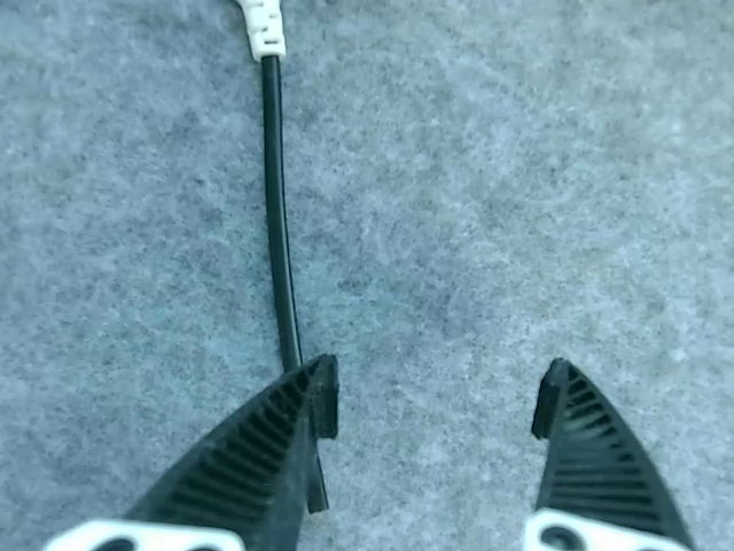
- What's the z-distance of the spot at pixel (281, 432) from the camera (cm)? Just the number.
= 10.0
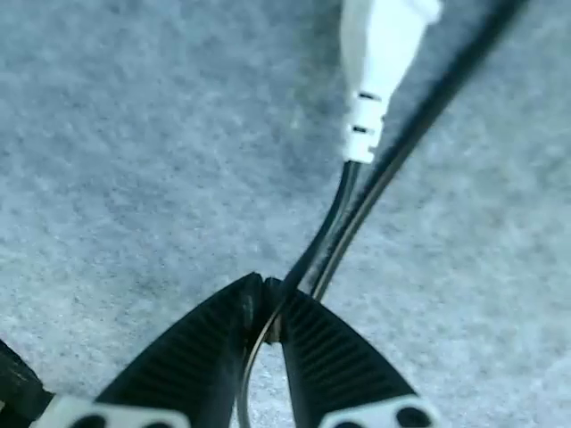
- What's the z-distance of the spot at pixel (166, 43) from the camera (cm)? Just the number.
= 10.7
